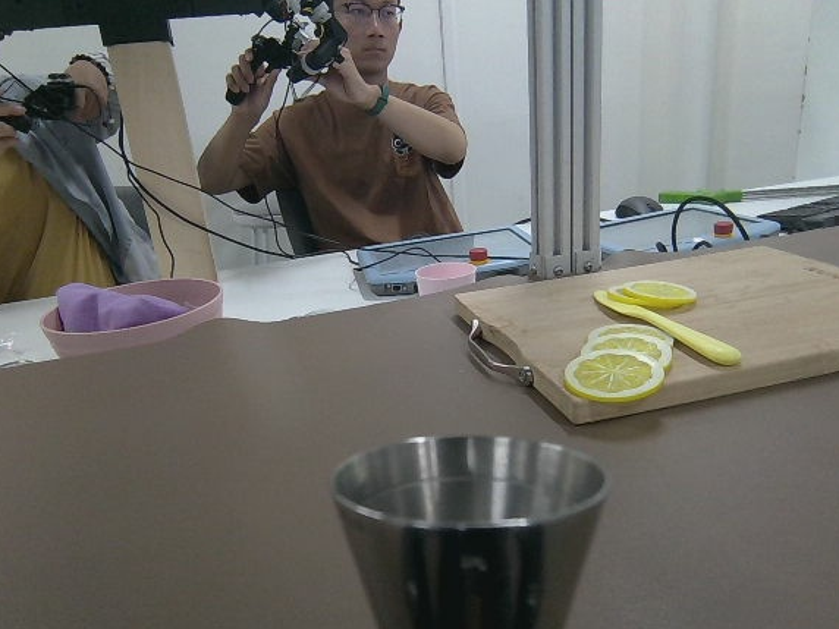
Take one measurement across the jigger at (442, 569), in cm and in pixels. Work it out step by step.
Actual size ≈ 4.0 cm
Edges: (358, 569), (580, 569)
Apparent size = 580 - 358 = 222 px
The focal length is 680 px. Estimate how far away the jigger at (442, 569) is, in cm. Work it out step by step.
Depth = focal length * actual size / apparent size = 680 * 4.0 / 222 = 12.3 cm
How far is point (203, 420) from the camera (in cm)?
46.4
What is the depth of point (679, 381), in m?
0.418
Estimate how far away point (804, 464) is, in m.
0.354
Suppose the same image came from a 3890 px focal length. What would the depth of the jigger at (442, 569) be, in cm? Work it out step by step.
Depth = focal length * actual size / apparent size = 3890 * 4.0 / 222 = 70.1 cm
